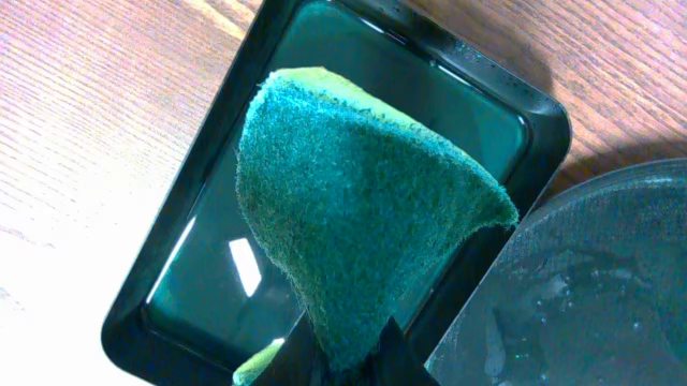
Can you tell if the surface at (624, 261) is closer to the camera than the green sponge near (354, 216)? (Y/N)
N
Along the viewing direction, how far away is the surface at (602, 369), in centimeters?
That's 26.3cm.
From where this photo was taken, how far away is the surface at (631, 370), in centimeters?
It's 26.3cm away.
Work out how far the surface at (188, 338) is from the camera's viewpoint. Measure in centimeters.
Maybe 25.2cm.
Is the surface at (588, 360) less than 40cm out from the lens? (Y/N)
Y
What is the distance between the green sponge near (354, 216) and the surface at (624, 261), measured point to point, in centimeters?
27.5cm or so.
